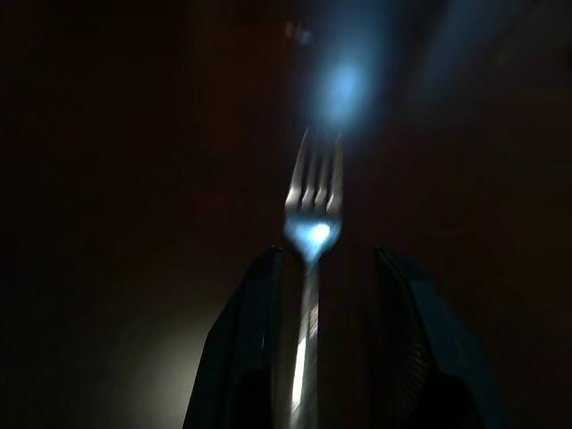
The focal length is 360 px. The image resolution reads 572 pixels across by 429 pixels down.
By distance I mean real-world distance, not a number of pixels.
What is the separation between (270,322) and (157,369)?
0.053 m

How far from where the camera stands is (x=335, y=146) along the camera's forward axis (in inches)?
6.68

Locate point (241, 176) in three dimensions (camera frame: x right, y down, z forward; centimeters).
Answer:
(-1.9, -1.4, 15.6)

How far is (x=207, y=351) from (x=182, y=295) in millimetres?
54

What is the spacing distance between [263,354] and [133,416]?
56mm

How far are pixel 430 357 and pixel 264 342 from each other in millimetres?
31

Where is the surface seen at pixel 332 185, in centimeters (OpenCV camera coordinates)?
(1.9, -1.0, 14.7)

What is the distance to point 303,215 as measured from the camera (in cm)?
13.5

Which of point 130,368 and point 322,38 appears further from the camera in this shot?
point 322,38

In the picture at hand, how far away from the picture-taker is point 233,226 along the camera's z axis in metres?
0.141

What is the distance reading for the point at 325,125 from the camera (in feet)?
0.596

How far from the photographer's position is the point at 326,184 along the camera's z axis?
14.7 centimetres

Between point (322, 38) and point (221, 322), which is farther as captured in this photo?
point (322, 38)

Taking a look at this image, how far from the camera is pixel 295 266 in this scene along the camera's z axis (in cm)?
12.4

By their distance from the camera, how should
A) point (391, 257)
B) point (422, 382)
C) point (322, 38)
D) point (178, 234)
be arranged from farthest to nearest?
point (322, 38) > point (178, 234) > point (391, 257) > point (422, 382)

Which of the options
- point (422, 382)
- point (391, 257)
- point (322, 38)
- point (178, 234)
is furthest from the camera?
point (322, 38)

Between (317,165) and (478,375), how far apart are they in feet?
0.350

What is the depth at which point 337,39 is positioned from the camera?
247mm

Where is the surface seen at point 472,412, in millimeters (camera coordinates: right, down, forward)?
(32, 35, 63)

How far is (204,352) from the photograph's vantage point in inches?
2.76

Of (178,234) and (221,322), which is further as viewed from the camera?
(178,234)

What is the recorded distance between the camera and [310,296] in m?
0.117

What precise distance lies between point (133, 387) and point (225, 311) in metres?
0.048
